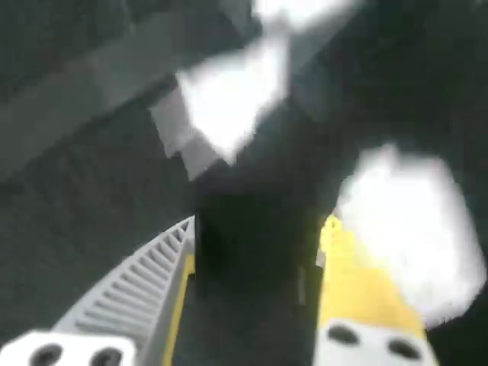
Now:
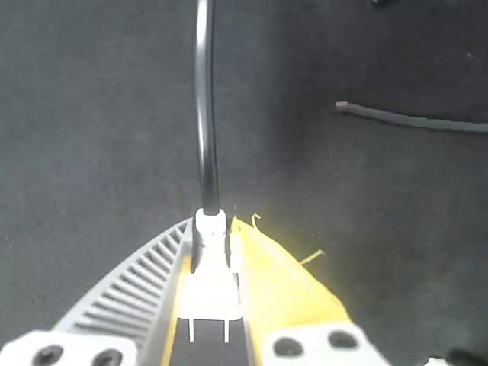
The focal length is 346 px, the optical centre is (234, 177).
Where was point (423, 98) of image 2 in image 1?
out of view
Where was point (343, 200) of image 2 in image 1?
out of view
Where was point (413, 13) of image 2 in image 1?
out of view
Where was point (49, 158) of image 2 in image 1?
out of view
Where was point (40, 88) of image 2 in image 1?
out of view
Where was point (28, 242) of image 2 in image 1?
out of view
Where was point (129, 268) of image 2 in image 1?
on the gripper
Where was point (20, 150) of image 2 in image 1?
out of view
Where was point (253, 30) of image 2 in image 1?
out of view
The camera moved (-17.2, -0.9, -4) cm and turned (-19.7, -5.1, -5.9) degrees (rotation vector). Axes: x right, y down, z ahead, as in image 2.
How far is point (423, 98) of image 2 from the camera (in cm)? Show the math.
Same point in image 1: out of view, so can't triangulate
Estimated depth ≈ 16.5 cm
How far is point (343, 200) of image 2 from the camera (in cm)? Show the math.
Same point in image 1: out of view, so can't triangulate
Estimated depth ≈ 18.6 cm
